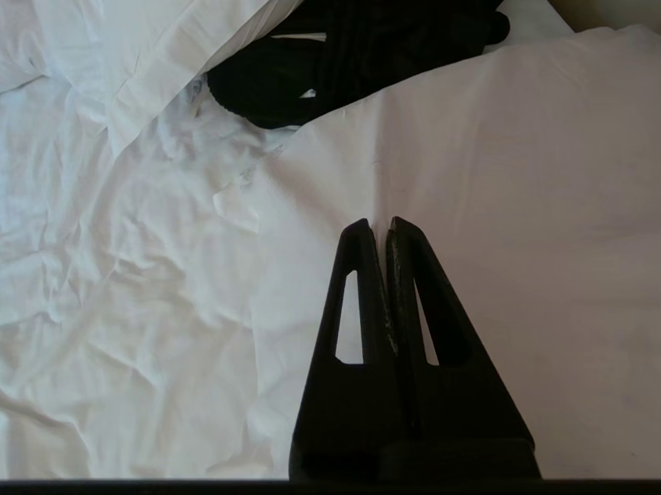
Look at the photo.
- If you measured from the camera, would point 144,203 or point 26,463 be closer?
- Point 26,463.
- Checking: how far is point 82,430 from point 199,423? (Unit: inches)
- About 5.5 inches.
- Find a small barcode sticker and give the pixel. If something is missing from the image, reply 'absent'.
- absent
